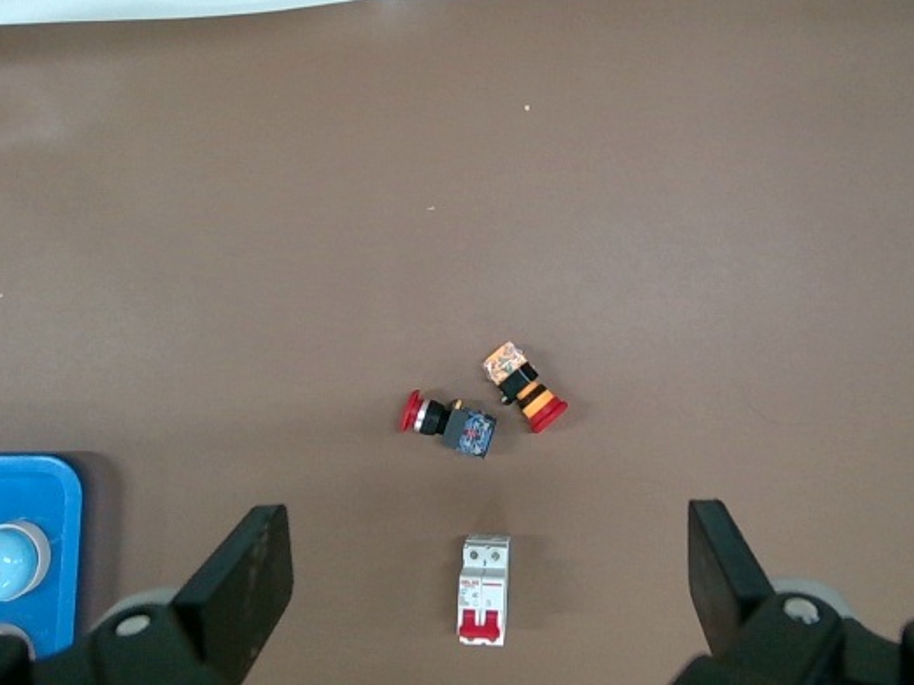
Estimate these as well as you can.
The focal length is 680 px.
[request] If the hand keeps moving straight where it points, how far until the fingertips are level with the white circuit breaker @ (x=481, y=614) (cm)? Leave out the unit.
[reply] 32.7
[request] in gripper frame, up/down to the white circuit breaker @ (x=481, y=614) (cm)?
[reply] 24.6 down
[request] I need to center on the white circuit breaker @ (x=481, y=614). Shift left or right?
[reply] left
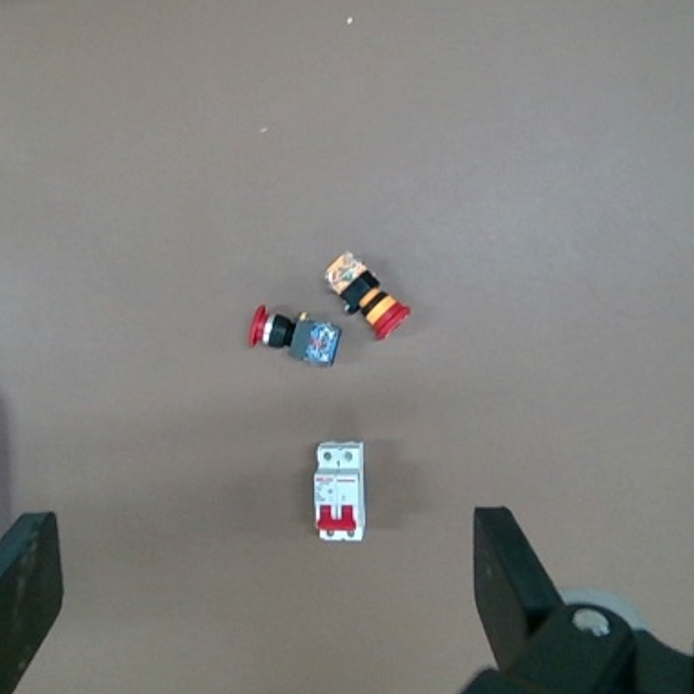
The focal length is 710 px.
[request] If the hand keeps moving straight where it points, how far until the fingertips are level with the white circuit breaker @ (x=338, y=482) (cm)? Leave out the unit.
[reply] 38.6
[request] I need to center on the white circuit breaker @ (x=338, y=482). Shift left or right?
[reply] right
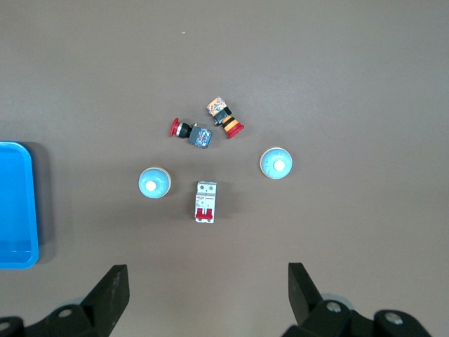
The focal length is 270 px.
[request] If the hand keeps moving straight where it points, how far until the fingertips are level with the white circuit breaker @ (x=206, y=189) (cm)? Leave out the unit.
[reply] 35.8
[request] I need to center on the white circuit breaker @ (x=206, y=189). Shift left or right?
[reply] left
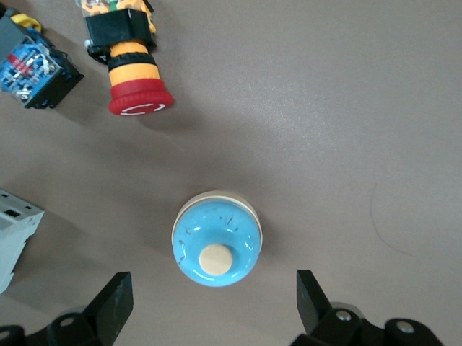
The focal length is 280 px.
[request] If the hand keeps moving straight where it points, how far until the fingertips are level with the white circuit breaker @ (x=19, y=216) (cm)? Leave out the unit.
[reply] 1.9
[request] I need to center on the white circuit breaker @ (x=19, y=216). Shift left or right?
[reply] left
